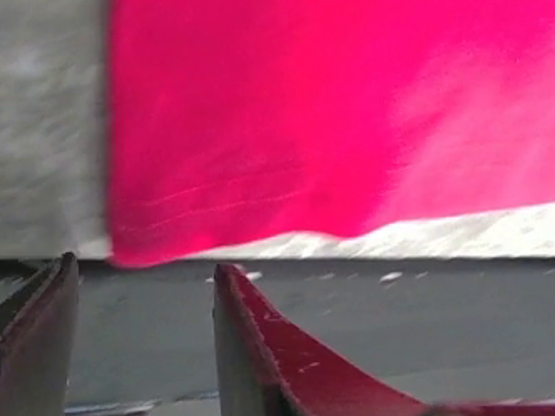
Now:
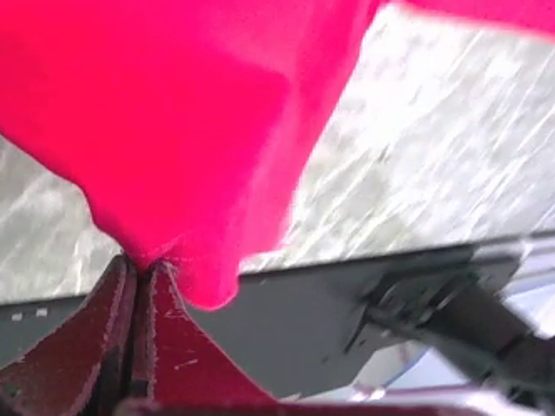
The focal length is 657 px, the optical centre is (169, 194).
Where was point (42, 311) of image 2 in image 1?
[251, 275]
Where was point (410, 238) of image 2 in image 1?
out of view
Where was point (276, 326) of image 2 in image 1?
[536, 326]
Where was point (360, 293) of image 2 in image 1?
out of view
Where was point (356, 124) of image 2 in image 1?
out of view
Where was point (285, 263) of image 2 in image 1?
out of view
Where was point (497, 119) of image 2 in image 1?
out of view
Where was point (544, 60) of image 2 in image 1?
out of view
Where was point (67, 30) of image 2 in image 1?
out of view
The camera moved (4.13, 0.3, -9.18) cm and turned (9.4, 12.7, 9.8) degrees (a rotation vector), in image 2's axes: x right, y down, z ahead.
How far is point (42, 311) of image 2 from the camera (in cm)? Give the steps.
In image 1: (251, 275)
Lens distortion: small
Without the rotation = (251, 275) rotated by (-9.4, -12.7, -9.8) degrees = (128, 384)
Disparity in x = 128 − 42 = 86 px
Pixels from centre = 128 − 169 = -41 px
Depth = (focal length × move right − pixels from centre × move ahead) / disparity = (657 × 4.13 − (-41) × (-9.18)) / 86 = (2713.41 − 376.38) / 86 = 2337.03 / 86 = 27.2 cm
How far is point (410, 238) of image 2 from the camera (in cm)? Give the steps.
In image 1: out of view, so can't triangulate
Depth by eye ≈ 42.3 cm
